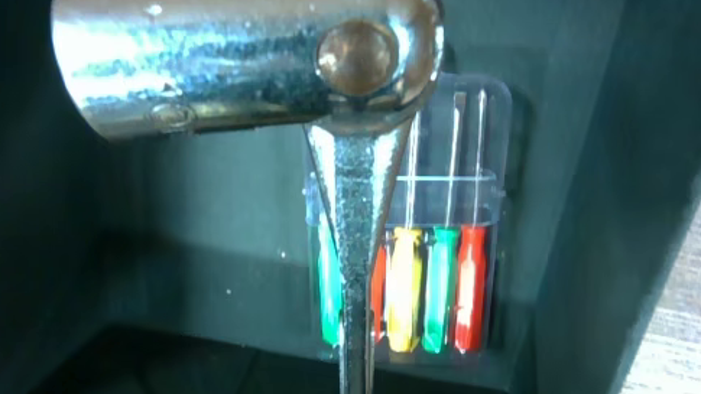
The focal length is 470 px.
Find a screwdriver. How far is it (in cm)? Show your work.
Position in the image: (441, 251)
Edges: (435, 353), (454, 94)
Apparent size = sqrt((454 - 435)^2 + (353 - 94)^2) = 260 px
Real size ≈ 10.6 cm
Distance from the camera = focal length * real size / apparent size = 470 * 10.6 / 260 = 19.2 cm
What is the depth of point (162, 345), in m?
0.213
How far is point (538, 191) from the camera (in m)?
0.182
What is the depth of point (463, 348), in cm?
19.8
